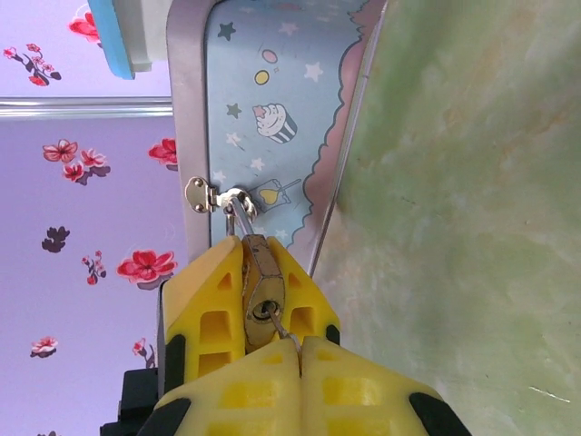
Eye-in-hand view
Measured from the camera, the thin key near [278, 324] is 0.12 meters away.
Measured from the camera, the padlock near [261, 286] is 0.11 meters away.
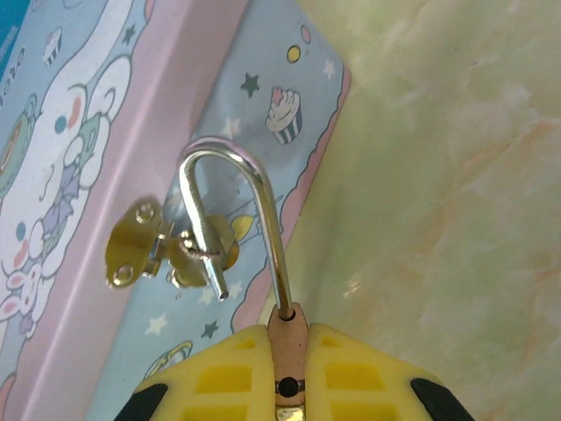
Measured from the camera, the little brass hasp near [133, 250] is 0.08 meters away.
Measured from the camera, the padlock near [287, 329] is 0.09 meters away.
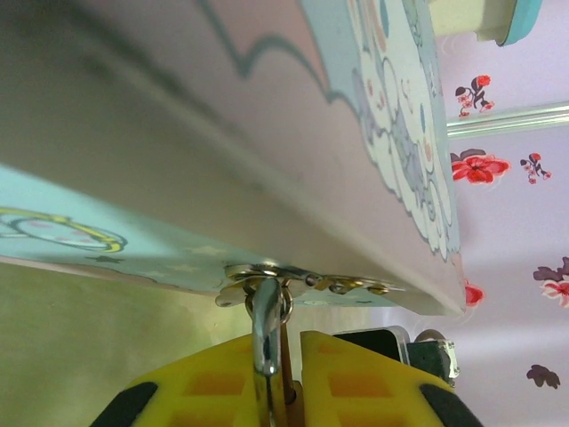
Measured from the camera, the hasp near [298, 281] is 0.08 meters away.
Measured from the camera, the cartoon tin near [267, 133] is 0.04 meters away.
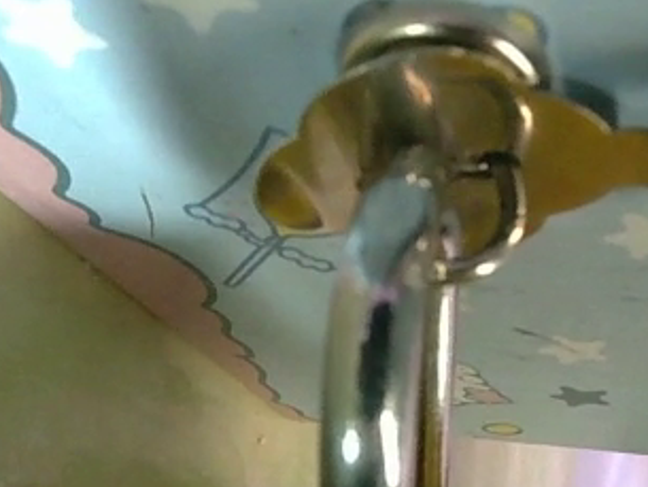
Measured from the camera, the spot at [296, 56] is 0.06 meters away.
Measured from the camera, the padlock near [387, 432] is 0.05 meters away.
